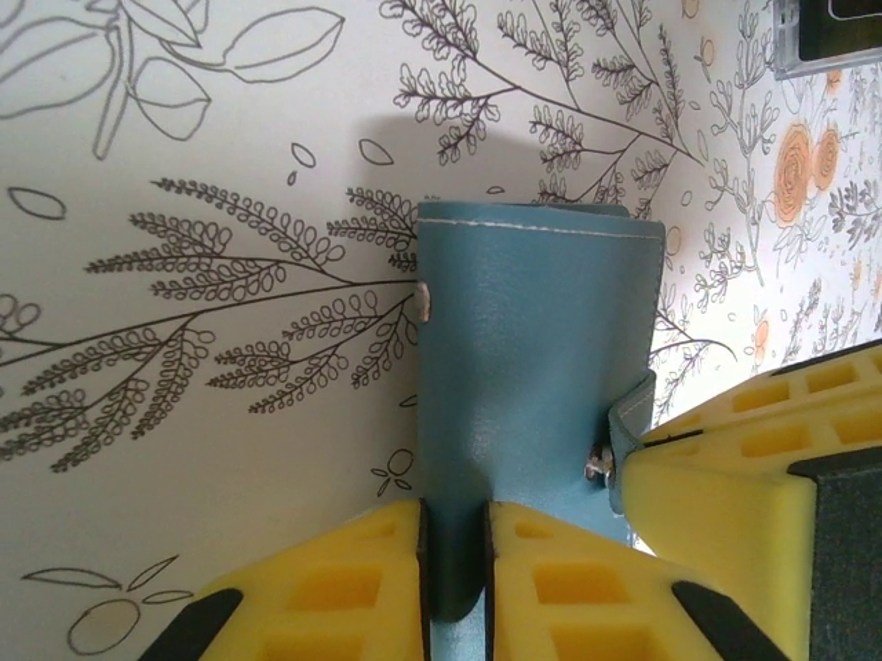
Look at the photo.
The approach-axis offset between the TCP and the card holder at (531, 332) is 1 centimeter.
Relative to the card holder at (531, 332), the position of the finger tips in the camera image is lower.
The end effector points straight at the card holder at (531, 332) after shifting 1 centimeter right and 3 centimeters up.
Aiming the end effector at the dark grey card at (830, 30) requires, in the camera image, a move up.
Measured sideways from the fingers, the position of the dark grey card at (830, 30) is 13 centimeters right.
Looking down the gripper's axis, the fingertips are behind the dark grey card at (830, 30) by 13 centimeters.
